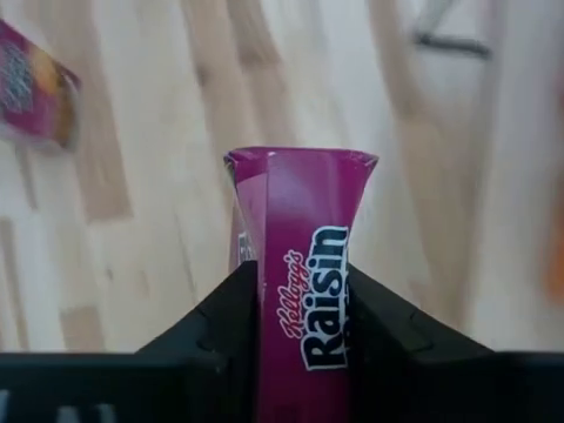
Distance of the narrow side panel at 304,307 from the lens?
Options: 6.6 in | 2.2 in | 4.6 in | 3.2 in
3.2 in
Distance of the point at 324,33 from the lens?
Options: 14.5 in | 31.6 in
14.5 in
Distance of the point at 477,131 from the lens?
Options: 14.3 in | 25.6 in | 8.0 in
14.3 in
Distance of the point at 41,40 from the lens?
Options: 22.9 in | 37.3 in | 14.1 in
14.1 in
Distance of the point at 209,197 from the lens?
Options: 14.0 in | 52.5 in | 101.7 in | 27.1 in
14.0 in
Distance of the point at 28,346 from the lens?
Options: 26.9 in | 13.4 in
13.4 in
